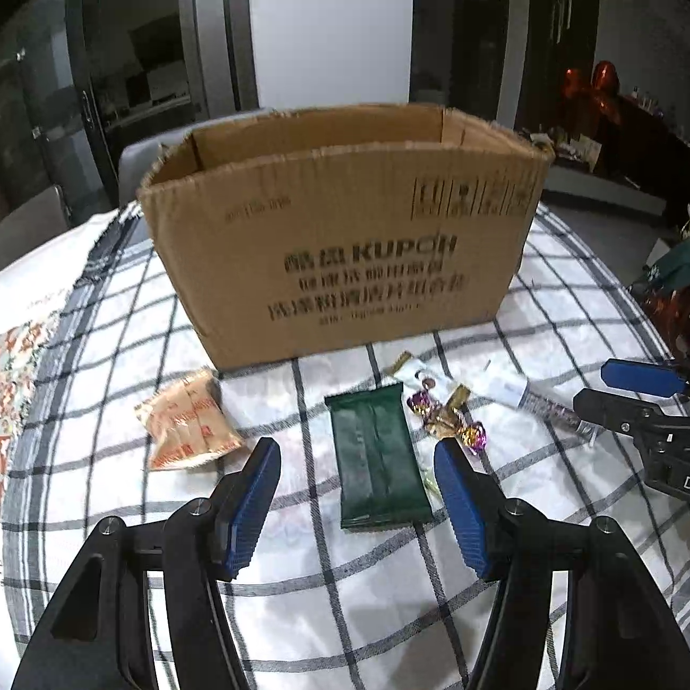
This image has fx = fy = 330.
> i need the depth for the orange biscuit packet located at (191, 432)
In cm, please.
~17.5 cm
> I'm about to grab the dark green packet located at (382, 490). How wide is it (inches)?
~1.8 in
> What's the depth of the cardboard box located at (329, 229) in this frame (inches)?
~6.3 in
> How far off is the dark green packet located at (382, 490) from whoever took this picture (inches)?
~7.1 in
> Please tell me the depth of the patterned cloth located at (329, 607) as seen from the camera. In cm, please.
~14.5 cm
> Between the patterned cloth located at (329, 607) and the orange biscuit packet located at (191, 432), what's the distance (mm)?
~131 mm
